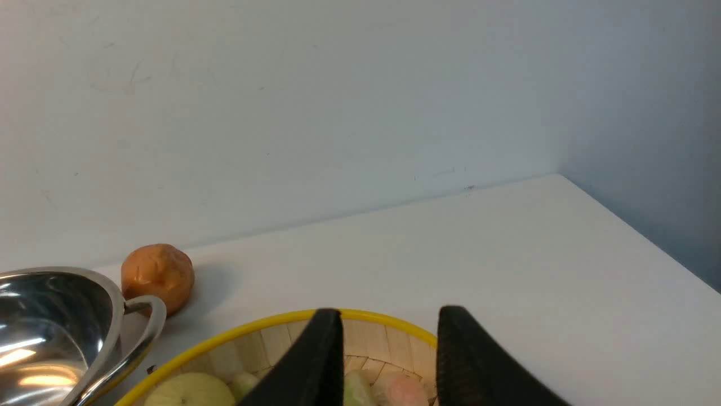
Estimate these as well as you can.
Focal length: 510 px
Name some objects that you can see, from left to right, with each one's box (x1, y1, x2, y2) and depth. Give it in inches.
metal bowl: [0, 267, 166, 406], 17.5 in
yellow rimmed basket: [116, 310, 438, 406], 13.8 in

